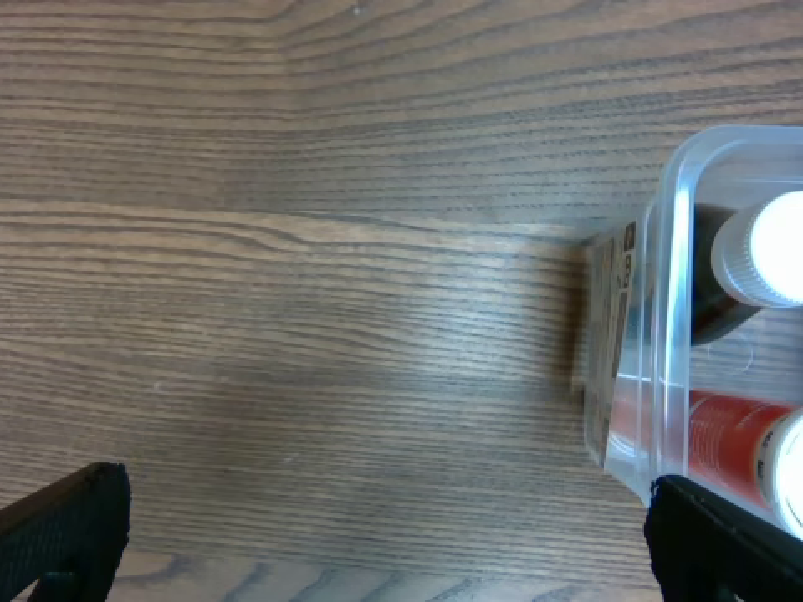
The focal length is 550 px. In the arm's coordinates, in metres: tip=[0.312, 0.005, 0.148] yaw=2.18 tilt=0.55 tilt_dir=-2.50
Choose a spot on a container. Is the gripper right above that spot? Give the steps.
Container: pixel (743, 164)
Going straight down, the gripper lands at: (390, 407)
Offset right in the picture ≈ 0.109 m
Offset up in the picture ≈ 0.084 m
Picture right, in the arm's axes = (cos(yaw), sin(yaw)) = (cos(2.18), sin(2.18)) = (-0.572, 0.820)
Picture up, in the arm's axes = (-sin(yaw), cos(yaw)) = (-0.820, -0.572)
Move = offset right * picture right + offset up * picture up = 0.109 * (-0.572, 0.820) + 0.084 * (-0.820, -0.572) = (-0.131, 0.041) m
Target = tip + move = (0.312, 0.005) + (-0.131, 0.041) = (0.181, 0.046) m
Length of the move = sqrt((-0.131)^2 + 0.041^2) = 0.137 m
Lined up (within 0.02 m)? 0.137 >= 0.02, so no
